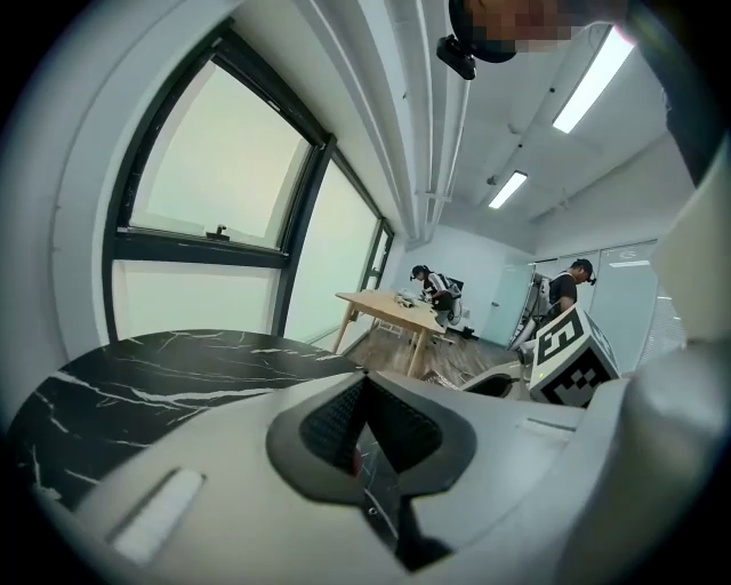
pixel (466, 161) depth value: 2.39 m
pixel (306, 169) camera range: 0.91 m
pixel (425, 161) z distance from camera: 1.24 m
pixel (487, 203) distance from lens: 3.32 m
